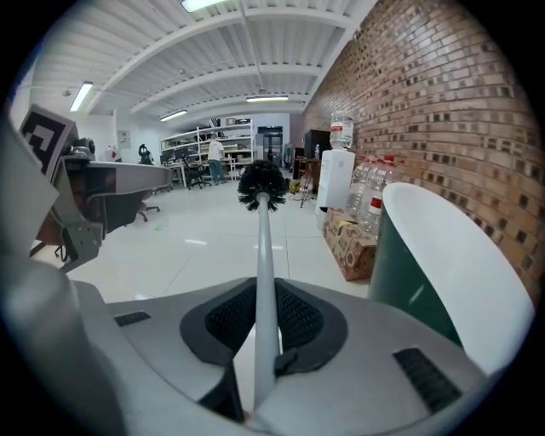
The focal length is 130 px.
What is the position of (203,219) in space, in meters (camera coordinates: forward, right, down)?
(1.599, -0.873, 0.100)

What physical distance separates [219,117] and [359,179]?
5372 mm

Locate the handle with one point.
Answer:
[264,272]

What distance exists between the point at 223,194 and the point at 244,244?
74.43 inches

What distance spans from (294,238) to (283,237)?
0.109 metres

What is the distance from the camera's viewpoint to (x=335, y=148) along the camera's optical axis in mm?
1262

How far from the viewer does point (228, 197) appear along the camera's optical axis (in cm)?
252.0

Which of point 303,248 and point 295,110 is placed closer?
point 303,248

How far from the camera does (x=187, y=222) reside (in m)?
1.496

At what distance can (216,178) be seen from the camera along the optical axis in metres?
3.663

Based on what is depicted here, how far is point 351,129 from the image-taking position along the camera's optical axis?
1095 millimetres

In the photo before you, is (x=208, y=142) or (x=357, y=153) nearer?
(x=357, y=153)

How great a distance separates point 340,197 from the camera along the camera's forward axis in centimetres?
135.0

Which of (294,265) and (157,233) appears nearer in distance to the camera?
(294,265)

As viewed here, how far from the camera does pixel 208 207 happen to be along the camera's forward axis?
2.002 meters

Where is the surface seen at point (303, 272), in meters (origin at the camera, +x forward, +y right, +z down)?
(0.837, 0.236, 0.422)

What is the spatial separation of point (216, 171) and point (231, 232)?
9.467 ft

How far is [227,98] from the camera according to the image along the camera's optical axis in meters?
3.346
